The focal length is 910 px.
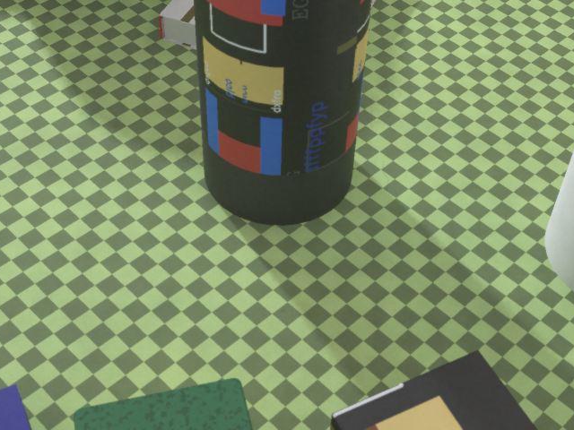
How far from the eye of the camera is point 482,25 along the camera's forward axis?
2.131 feet

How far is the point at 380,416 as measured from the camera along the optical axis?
14.00 inches

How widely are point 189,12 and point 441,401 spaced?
0.353 m

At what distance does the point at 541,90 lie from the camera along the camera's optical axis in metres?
0.602

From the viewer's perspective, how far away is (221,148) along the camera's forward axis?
488 mm

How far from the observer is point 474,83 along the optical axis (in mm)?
605

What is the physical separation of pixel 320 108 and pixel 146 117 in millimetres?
156

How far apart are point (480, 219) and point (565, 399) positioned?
0.396 feet

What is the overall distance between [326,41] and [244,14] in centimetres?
4.1

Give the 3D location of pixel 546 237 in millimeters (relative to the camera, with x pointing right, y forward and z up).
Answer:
(145, 508, -13)

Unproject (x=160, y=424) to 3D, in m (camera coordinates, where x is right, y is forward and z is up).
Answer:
(-0.053, 0.386, -0.088)

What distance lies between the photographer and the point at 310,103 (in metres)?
0.452

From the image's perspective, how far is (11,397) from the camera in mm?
407

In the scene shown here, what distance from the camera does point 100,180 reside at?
53.5 cm

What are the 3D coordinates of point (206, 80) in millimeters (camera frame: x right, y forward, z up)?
(-41, 465, 68)

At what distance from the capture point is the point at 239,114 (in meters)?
0.461
